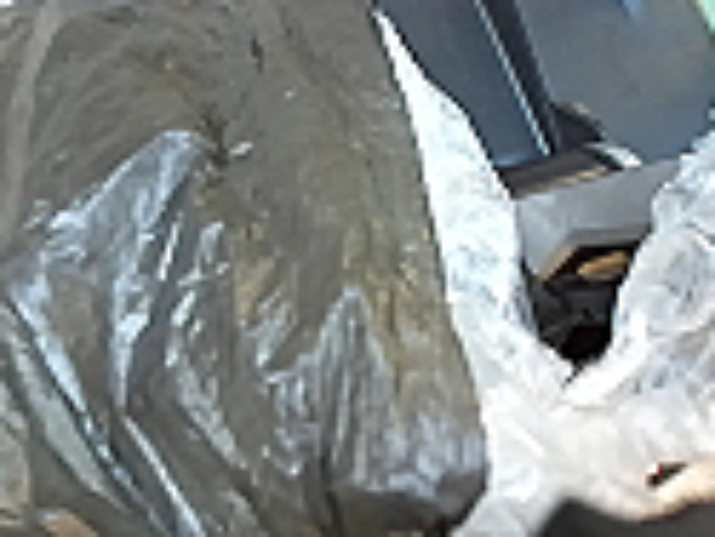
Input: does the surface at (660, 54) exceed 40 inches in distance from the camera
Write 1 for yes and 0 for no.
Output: 0
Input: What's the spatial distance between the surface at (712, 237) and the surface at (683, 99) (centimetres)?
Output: 47.2 centimetres
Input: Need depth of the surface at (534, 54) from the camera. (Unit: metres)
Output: 0.481 metres
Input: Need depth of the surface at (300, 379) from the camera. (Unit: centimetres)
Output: 12.0 centimetres
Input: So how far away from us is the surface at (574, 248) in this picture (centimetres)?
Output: 24.1 centimetres
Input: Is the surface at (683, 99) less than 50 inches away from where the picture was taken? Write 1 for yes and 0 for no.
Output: 1
